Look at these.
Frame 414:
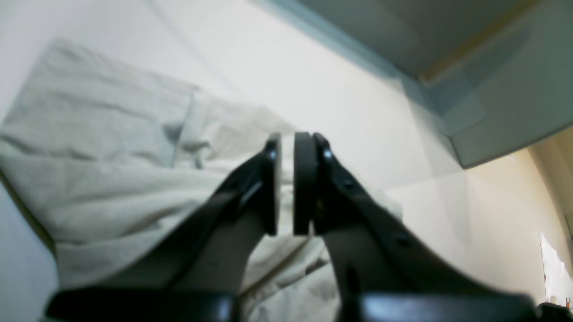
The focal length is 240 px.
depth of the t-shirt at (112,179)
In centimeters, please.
Its depth is about 21.0 centimeters.

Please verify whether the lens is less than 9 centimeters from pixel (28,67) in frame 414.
No.

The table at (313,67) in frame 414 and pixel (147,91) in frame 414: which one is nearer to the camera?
Pixel (147,91) in frame 414 is closer.

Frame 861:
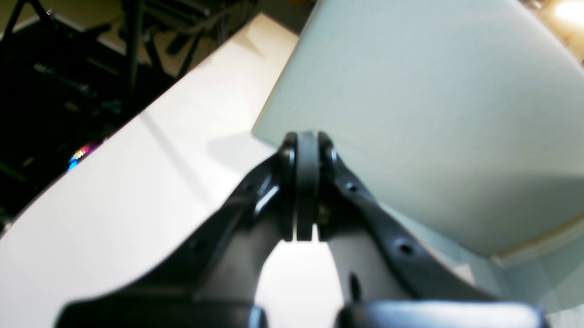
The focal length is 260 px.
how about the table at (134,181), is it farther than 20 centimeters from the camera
Yes.

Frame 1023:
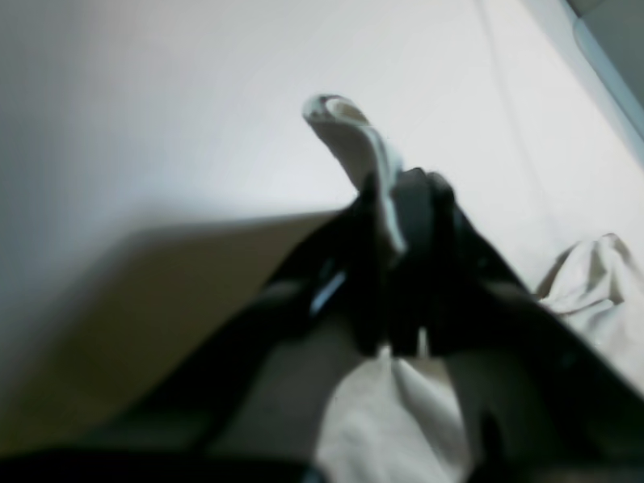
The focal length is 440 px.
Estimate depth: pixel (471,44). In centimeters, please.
42.0 centimeters from the camera.

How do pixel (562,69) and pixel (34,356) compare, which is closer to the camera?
Pixel (34,356), it seems.

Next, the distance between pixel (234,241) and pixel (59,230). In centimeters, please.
Roughly 7.7 centimeters in a straight line.

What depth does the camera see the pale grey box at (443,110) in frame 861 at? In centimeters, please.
Around 46.8 centimeters.

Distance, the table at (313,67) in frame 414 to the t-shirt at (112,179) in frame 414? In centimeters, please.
~37.7 centimeters

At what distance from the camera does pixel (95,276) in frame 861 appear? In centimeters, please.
It's about 32.0 centimeters away.

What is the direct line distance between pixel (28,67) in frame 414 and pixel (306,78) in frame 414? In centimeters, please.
About 35.1 centimeters, straight-line.

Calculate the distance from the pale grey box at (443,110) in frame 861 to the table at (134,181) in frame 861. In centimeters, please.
I'd say 54.9 centimeters.

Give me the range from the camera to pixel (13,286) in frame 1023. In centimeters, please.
Maybe 20.5 centimeters.

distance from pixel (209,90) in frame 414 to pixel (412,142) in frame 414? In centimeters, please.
It comes to 44.4 centimeters.

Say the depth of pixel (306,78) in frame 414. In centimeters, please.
It's 43.4 centimeters away.

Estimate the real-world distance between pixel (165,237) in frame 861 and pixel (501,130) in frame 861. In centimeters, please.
Roughly 60.9 centimeters in a straight line.

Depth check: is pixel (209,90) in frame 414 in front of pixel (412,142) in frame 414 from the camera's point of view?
Yes.

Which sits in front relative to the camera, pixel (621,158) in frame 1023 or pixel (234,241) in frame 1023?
The nearer one is pixel (234,241) in frame 1023.

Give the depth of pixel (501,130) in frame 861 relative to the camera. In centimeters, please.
It's 46.9 centimeters away.

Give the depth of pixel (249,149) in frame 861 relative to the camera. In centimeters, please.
58.4 centimeters.

